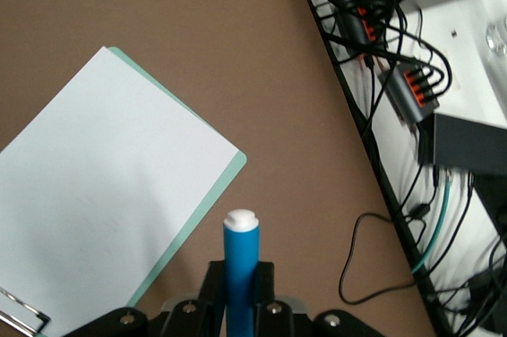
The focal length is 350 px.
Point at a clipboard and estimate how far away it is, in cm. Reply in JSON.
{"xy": [93, 211], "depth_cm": 39.8}
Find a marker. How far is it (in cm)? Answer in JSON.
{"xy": [241, 287], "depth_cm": 15.0}
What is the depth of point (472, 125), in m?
0.552
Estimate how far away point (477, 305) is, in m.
0.548
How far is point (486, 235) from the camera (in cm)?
57.2
